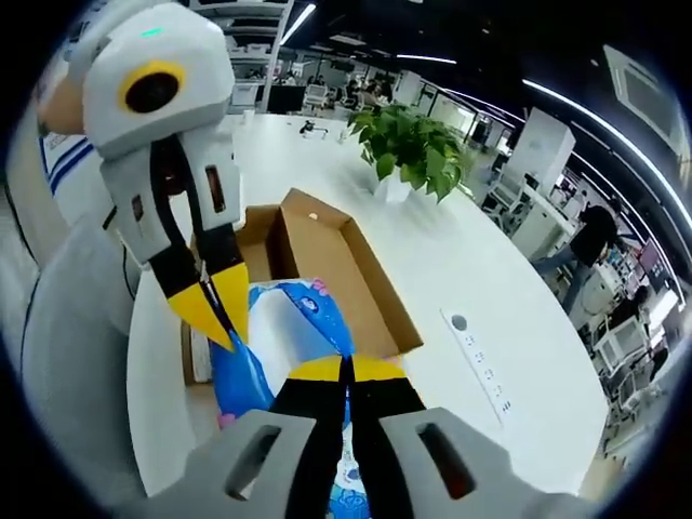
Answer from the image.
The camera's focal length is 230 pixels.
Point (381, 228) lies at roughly 58 cm from the camera.
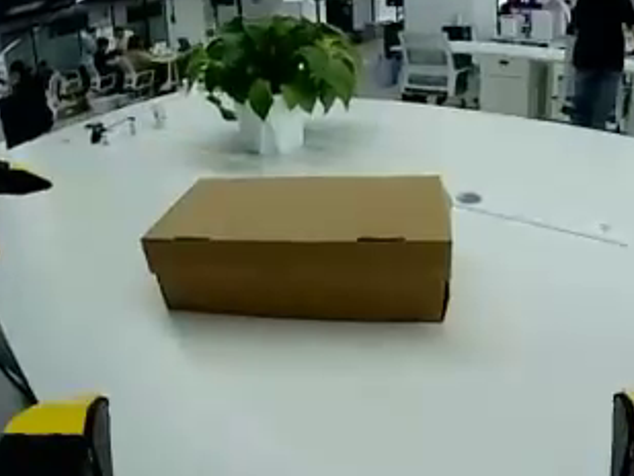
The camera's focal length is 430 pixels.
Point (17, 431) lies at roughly 8 cm from the camera.
